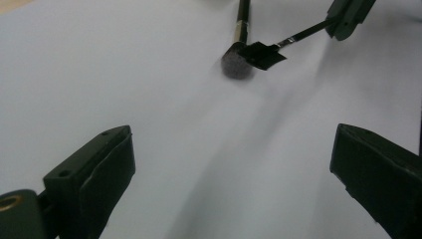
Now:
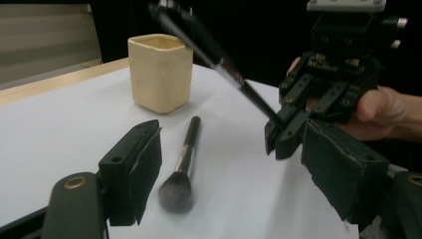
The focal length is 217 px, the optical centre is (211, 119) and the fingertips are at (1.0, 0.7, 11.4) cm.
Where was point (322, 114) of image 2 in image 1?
out of view
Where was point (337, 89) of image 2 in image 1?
out of view
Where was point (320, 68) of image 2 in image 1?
out of view
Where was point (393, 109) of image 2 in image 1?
out of view
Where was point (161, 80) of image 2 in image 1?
out of view
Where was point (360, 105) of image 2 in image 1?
out of view
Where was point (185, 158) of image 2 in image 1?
[242, 31]
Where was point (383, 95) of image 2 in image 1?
out of view
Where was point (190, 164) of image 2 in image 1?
[247, 36]
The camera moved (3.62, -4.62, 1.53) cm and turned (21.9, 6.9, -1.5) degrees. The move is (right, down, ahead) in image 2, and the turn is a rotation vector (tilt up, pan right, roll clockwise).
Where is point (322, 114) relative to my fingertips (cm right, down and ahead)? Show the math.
Same point in image 1: out of view, so can't triangulate
Estimated depth ~ 16.7 cm
Right of the camera ~ 8.7 cm
Down from the camera ~ -0.4 cm
From the fingertips = (right, down, depth) - fingertips = (8.7, -0.4, 16.7) - (1.0, 0.7, 11.4) = (7.7, -1.1, 5.3) cm
If I closed now, would that point be between the fingertips? no
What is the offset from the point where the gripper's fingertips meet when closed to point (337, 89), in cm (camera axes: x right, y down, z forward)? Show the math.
Same point in image 1: out of view, so can't triangulate
Estimated depth ~ 18.3 cm
Right of the camera ~ 10.8 cm
Down from the camera ~ -2.6 cm
From the fingertips = (right, down, depth) - fingertips = (10.8, -2.6, 18.3) - (1.0, 0.7, 11.4) = (9.8, -3.3, 6.9) cm
If I closed now, would that point be between the fingertips? no
